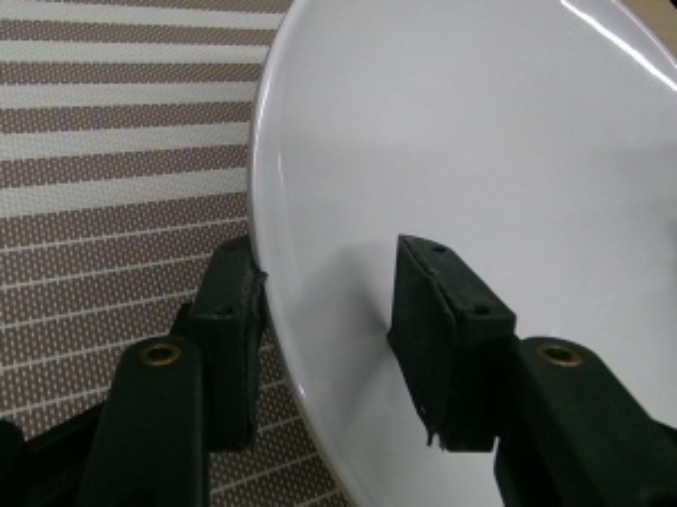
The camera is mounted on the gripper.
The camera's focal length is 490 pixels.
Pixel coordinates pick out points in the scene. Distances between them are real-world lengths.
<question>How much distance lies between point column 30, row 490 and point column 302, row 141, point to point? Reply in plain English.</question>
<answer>It comes to 3.1 inches.</answer>
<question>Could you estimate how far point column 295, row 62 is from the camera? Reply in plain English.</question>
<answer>Estimated at 4.3 inches.</answer>
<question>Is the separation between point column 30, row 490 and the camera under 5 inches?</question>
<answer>yes</answer>
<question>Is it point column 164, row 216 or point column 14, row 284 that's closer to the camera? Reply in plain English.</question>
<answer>Point column 14, row 284 is nearer.</answer>
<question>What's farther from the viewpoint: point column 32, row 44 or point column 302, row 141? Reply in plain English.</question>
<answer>Point column 32, row 44, by depth.</answer>
